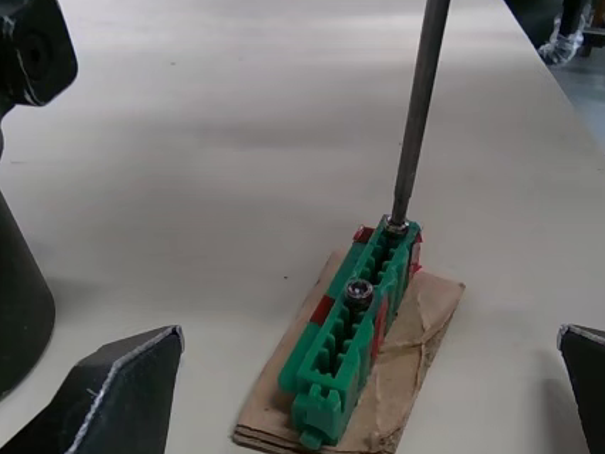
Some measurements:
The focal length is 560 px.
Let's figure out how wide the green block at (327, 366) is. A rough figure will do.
13 mm
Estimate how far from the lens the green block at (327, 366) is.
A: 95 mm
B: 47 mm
A
